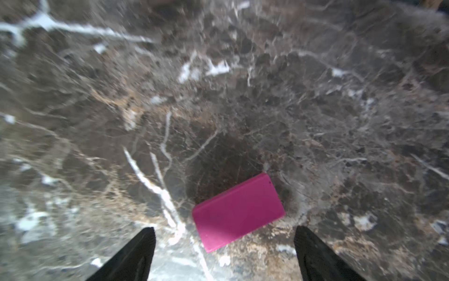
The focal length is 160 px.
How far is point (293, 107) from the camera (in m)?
0.13
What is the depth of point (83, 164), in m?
0.13
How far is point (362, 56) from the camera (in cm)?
13.1
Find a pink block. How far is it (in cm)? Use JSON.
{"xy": [247, 207], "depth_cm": 10.9}
